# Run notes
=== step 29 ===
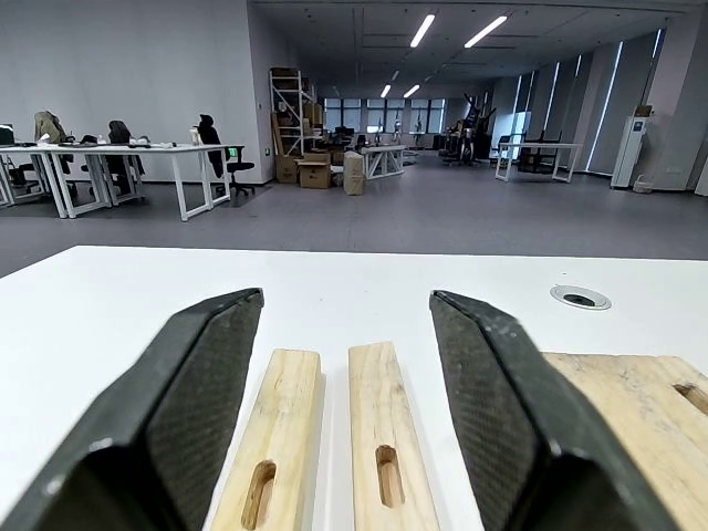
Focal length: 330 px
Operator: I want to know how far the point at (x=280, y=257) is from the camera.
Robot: 18.8in.
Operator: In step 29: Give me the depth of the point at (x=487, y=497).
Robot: 2.5in.
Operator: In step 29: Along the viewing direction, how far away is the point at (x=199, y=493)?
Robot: 2.4in.
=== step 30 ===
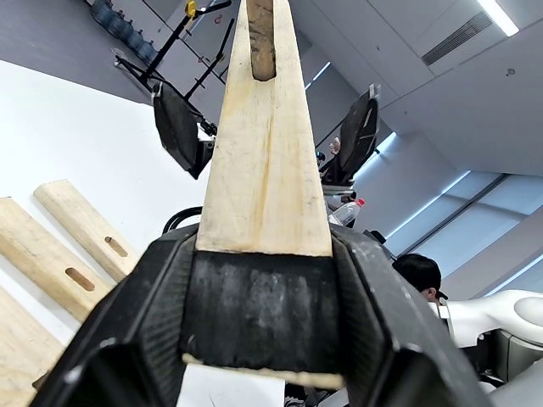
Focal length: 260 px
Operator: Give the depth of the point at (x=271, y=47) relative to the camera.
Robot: 4.6in.
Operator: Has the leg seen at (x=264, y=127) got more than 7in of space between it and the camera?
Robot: No.
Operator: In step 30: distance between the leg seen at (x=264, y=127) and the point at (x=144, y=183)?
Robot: 18.2in.
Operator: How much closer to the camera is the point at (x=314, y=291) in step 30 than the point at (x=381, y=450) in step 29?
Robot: 4.1in.
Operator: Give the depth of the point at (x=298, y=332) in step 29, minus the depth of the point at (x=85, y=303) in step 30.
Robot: 2.9in.
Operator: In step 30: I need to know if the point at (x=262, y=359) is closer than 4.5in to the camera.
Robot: Yes.
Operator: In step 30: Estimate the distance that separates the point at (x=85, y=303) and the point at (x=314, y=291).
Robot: 9.8in.
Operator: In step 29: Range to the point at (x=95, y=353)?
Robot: 10.9in.
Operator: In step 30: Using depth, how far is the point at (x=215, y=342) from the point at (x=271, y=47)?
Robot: 4.8in.
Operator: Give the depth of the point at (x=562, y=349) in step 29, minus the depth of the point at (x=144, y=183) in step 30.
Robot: -8.0in.
